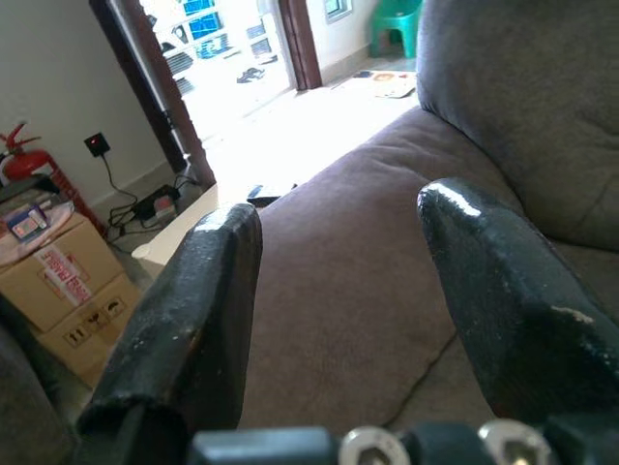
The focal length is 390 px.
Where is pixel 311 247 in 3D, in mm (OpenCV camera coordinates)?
(6, 22, 430)

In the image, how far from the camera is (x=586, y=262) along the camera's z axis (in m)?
0.500

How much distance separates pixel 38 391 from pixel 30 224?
0.364 metres

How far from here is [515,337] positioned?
0.197 feet

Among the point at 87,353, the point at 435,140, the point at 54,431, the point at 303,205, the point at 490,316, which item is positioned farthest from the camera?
the point at 87,353

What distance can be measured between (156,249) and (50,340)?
13.79 inches

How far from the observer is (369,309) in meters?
0.398

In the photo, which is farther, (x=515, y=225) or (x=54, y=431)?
(x=54, y=431)

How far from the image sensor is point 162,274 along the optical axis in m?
0.066

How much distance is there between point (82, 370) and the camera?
1000 millimetres

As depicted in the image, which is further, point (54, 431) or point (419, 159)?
point (54, 431)

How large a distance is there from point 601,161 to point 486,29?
0.744 feet

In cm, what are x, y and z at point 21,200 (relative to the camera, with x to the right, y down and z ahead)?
(-75.3, -7.3, 102.3)

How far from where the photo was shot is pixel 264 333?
36.6 centimetres

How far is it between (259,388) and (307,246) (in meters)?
0.157

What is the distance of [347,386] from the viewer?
36.1 cm

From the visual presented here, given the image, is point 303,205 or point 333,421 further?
point 303,205

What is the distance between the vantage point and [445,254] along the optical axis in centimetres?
8.9

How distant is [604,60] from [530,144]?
0.117 metres

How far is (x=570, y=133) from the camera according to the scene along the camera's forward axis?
0.485 metres

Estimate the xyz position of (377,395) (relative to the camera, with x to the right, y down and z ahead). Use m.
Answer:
(0.069, 0.163, 0.375)

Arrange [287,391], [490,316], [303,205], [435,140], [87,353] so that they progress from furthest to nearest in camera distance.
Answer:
1. [87,353]
2. [435,140]
3. [303,205]
4. [287,391]
5. [490,316]

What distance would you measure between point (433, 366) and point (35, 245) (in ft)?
2.902
